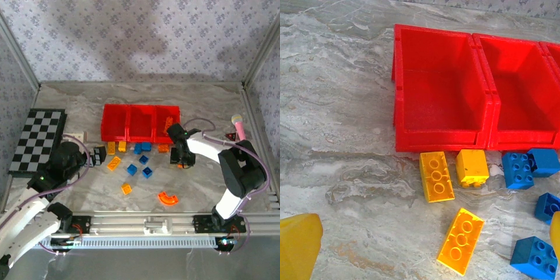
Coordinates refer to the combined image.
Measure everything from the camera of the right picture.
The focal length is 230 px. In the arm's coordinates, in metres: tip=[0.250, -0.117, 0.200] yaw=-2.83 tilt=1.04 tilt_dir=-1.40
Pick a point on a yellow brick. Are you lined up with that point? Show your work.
Yellow brick: at (460, 240)
Going straight down, the gripper lands at: (397, 265)
Gap right in the picture: about 0.067 m
Gap up in the picture: about 0.025 m
Picture right, in the arm's axes = (cos(yaw), sin(yaw)) = (cos(-2.83), sin(-2.83)) = (-0.952, -0.307)
Picture up, in the arm's axes = (-sin(yaw), cos(yaw)) = (0.307, -0.952)
Move = gap right * picture right + gap up * picture up = 0.067 * (-0.952, -0.307) + 0.025 * (0.307, -0.952) = (-0.056, -0.044) m
Goal = tip + move = (0.250, -0.117) + (-0.056, -0.044) = (0.194, -0.161) m
Distance to move = sqrt((-0.056)^2 + (-0.044)^2) = 0.071 m
Lined up (within 0.02 m)? 0.071 >= 0.02, so no
